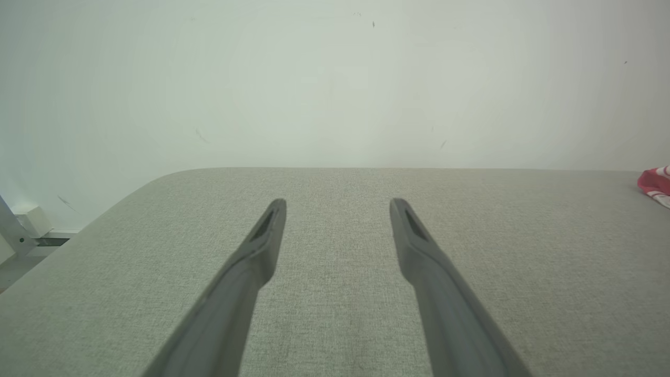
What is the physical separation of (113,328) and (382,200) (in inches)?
12.32

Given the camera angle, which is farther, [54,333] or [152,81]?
[152,81]

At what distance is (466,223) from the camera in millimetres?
311

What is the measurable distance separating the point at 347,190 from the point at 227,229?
6.92 inches

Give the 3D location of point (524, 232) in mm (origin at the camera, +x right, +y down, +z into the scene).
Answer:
(222, 52, 295)

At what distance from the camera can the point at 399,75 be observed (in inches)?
22.44

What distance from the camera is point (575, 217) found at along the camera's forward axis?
323mm

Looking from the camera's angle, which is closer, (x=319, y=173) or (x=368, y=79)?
(x=319, y=173)

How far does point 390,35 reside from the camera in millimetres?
538

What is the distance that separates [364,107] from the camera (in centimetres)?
60.0

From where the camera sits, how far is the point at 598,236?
0.288 metres

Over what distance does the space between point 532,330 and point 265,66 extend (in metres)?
0.616

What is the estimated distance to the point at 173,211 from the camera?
13.99 inches

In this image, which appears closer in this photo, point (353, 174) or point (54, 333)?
point (54, 333)

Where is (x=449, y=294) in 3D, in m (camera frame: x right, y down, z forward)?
(0.033, 0.030, 0.072)

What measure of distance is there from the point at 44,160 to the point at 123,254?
705 mm

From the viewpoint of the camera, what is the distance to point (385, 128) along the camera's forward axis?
0.619m

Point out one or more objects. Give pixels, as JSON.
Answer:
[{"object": "garment", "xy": [656, 184]}]
